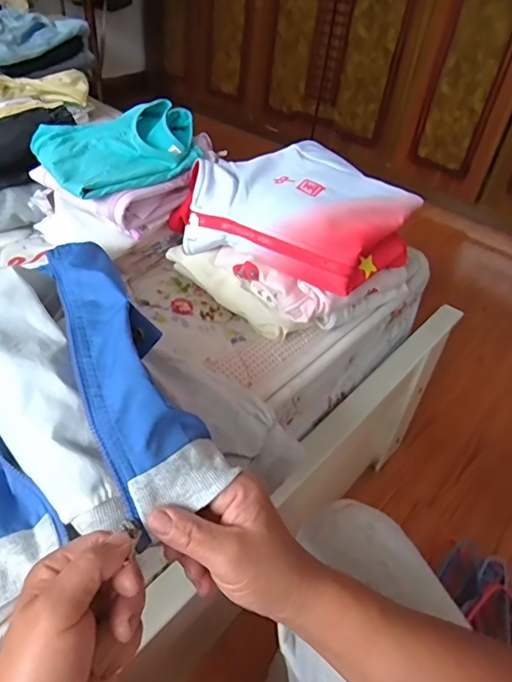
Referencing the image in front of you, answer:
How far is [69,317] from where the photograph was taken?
0.43m

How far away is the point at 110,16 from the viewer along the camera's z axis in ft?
7.42

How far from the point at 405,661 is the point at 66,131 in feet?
2.13

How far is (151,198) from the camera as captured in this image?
1.909 ft

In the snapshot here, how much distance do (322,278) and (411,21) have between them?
2020mm

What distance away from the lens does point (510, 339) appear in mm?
1875

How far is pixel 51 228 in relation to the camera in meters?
0.62

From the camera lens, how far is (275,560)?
331 mm

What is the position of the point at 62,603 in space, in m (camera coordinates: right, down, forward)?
(-0.103, 0.137, 0.269)

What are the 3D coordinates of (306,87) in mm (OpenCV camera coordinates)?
(278, -1394, 2622)

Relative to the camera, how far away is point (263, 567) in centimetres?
32.5

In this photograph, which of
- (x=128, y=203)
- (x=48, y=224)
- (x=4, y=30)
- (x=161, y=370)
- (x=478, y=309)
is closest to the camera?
(x=161, y=370)

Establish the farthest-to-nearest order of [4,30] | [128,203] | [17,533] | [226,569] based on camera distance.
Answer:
1. [4,30]
2. [128,203]
3. [17,533]
4. [226,569]

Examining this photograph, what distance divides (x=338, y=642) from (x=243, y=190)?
44.7 centimetres

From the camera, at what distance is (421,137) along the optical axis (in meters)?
2.59

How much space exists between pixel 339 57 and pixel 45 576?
2.76 metres

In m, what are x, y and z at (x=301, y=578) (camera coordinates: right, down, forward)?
(0.028, 0.151, 0.339)

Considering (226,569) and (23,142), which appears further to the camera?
(23,142)

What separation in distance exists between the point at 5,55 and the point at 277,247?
0.72 meters

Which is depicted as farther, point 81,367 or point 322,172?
point 322,172

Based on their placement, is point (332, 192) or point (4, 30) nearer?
point (332, 192)

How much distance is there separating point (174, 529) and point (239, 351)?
265mm

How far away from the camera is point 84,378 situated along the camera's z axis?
0.37 m
